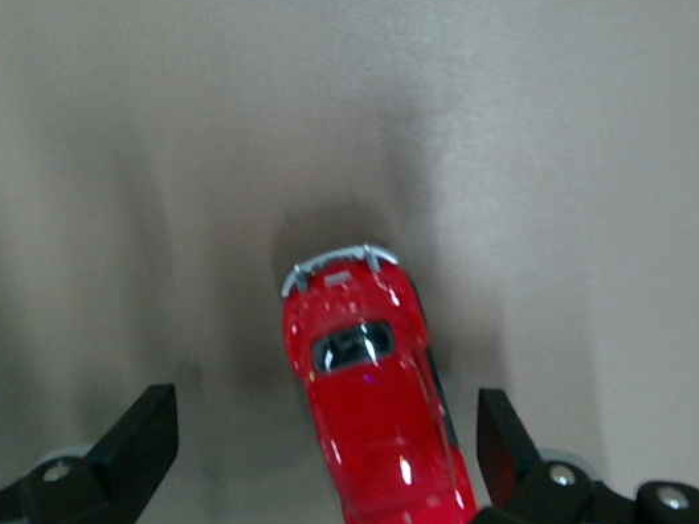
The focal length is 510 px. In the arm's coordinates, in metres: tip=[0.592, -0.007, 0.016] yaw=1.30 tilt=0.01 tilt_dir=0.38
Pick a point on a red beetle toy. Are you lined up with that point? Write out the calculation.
Red beetle toy: pixel (376, 418)
Going straight down, the gripper lands at: (332, 401)
Offset right in the picture ~ 0.014 m
Offset up in the picture ~ 0.002 m
Picture right, in the arm's axes = (cos(yaw), sin(yaw)) = (cos(1.30), sin(1.30)) = (0.267, 0.964)
Picture up, in the arm's axes = (-sin(yaw), cos(yaw)) = (-0.964, 0.267)
Move = offset right * picture right + offset up * picture up = 0.014 * (0.267, 0.964) + 0.002 * (-0.964, 0.267) = (0.002, 0.014) m
Target = tip + move = (0.592, -0.007) + (0.002, 0.014) = (0.594, 0.007) m
Distance to move = sqrt(0.002**2 + 0.014**2) = 0.014 m
Lined up (within 0.02 m)? 0.014 < 0.02, so yes
